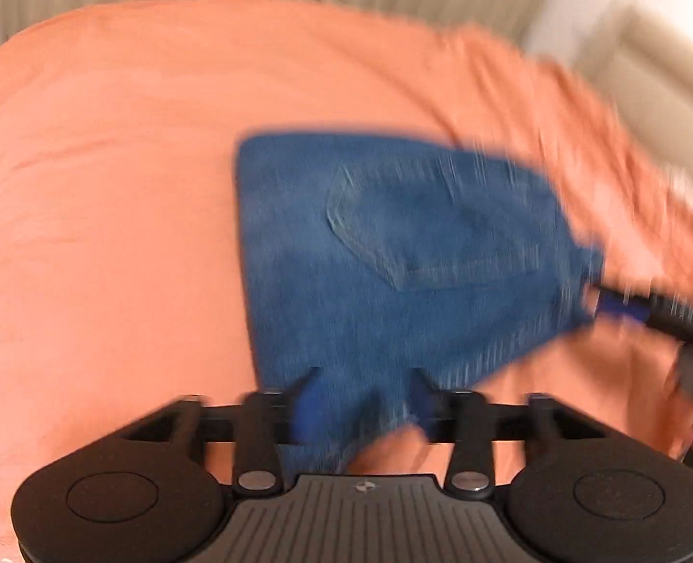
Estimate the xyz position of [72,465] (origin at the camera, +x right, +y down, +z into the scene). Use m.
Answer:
(-0.058, 0.038, 0.053)

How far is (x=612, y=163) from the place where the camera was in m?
0.617

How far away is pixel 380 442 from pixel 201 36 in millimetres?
627

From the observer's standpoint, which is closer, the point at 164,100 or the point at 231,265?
the point at 231,265

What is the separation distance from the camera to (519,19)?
4.691ft

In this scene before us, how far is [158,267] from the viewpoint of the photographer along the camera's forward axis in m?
0.225

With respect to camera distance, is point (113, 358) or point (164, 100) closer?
point (113, 358)

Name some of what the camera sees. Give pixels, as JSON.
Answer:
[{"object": "folded jeans", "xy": [402, 266]}]

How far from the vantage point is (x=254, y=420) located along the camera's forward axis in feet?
0.281

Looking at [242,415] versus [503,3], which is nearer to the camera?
[242,415]

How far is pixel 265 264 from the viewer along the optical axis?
0.230 metres

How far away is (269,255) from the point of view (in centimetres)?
23.3

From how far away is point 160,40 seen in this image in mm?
436

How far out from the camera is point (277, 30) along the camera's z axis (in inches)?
21.42

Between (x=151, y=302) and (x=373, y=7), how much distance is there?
1.599 metres

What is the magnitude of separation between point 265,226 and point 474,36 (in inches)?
33.74

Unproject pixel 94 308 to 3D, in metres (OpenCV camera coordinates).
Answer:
(-0.163, 0.016, 0.193)

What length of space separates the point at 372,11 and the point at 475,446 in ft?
5.577
